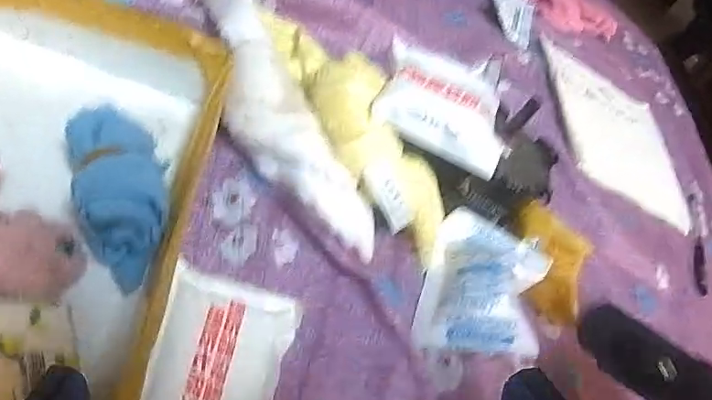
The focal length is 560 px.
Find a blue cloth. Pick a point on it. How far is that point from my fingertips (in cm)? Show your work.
Where the fingertips would meet: at (293, 362), depth ≈ 13.1 cm
Blue cloth: at (118, 191), depth ≈ 21.3 cm
Ahead = object depth − fingertip depth = 21.3 − 13.1 = 8.2 cm
Right of the fingertips ≈ -6.9 cm
Down from the fingertips ≈ -4.4 cm
Straight-line distance = √(ahead² + right² + down²) = √(8.2² + (-6.9)² + (-4.4)²) = 11.6 cm
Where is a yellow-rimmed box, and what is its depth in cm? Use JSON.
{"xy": [11, 55], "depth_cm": 27.7}
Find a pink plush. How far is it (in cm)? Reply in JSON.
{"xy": [26, 258], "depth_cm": 18.1}
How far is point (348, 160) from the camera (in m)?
0.283
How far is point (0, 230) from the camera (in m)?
0.183
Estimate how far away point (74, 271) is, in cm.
22.6
